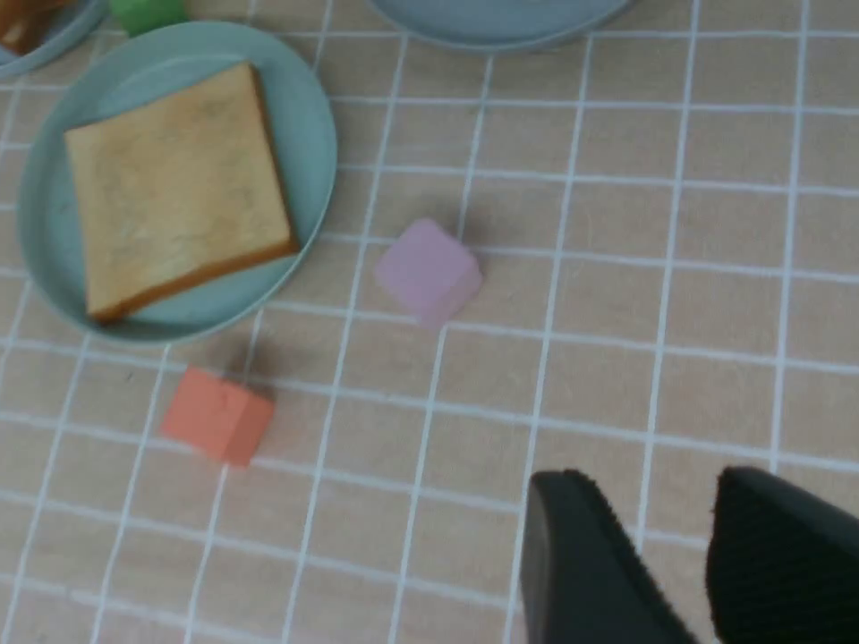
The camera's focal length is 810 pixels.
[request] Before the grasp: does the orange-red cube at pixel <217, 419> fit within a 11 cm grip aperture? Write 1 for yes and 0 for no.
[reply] 1
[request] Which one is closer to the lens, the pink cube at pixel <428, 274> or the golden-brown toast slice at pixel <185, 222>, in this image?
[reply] The pink cube.
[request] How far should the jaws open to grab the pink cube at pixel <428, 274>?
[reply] 4 cm.
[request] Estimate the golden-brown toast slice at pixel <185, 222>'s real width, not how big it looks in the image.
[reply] 11 cm.
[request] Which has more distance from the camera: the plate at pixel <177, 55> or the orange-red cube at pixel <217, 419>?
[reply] The plate.
